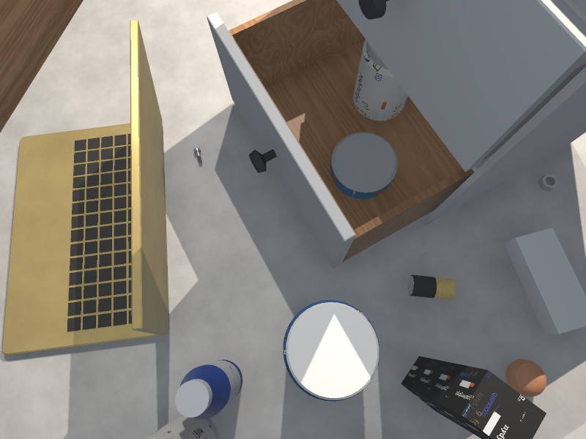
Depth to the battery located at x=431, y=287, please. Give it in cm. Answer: 46.6 centimetres.
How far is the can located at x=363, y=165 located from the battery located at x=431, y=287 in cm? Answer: 17.1 centimetres.
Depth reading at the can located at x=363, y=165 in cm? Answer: 49.3 centimetres.
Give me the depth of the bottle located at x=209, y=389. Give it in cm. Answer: 34.8 centimetres.
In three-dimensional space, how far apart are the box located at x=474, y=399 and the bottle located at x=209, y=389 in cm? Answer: 21.9 centimetres.
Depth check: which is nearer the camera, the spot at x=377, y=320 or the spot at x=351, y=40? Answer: The spot at x=377, y=320.
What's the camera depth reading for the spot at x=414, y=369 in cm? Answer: 45.0 centimetres.
